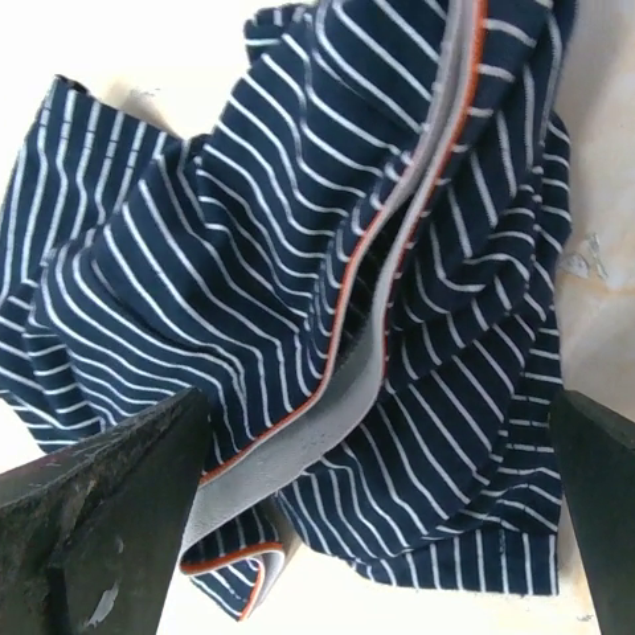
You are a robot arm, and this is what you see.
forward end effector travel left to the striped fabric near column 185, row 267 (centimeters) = 2
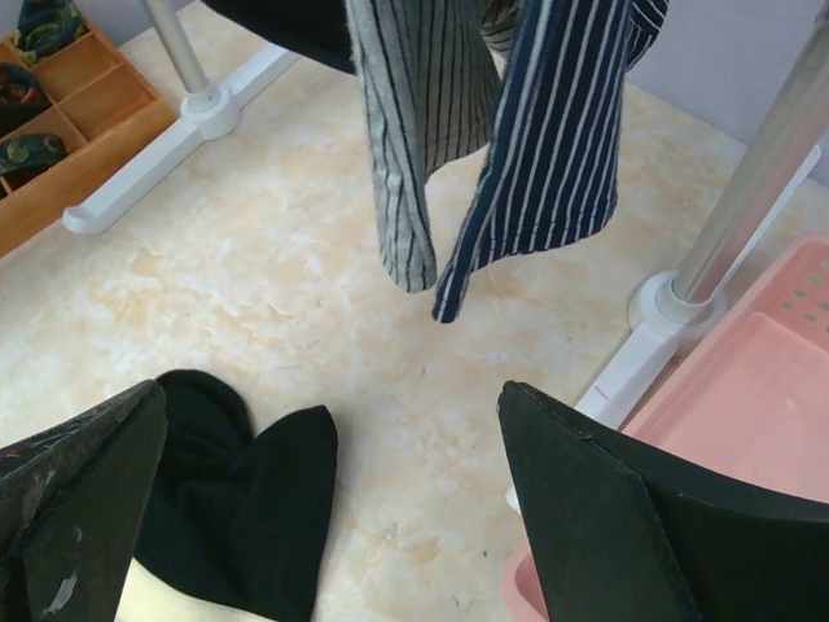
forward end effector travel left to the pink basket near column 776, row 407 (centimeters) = 11
